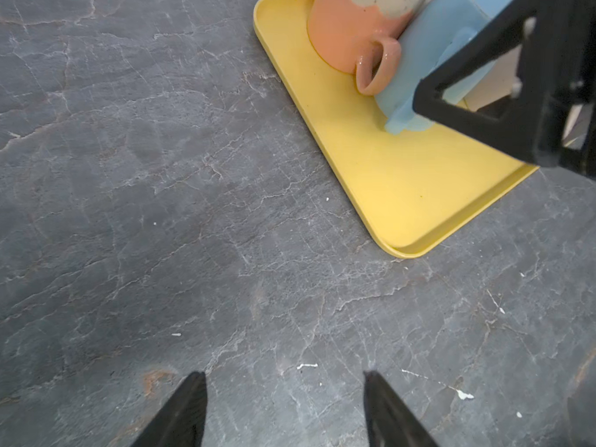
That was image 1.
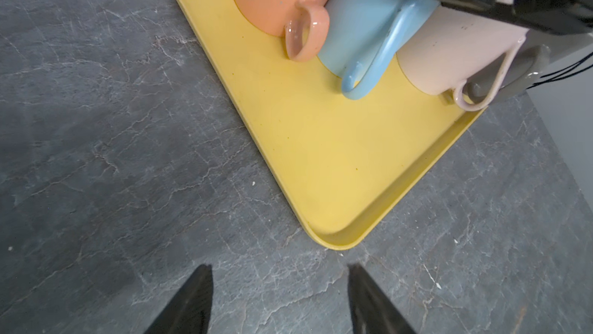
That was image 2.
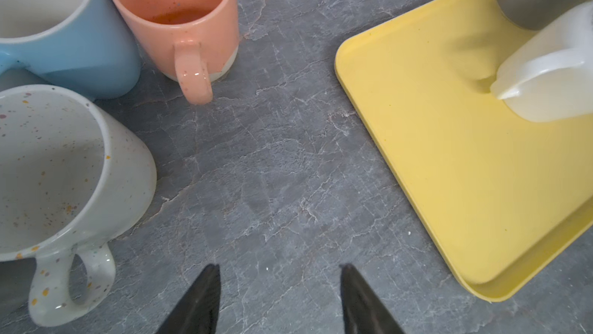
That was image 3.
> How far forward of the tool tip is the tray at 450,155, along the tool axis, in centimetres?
16.3
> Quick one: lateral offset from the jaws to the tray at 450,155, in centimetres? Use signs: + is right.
18.1
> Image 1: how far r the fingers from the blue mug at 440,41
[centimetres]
25.7
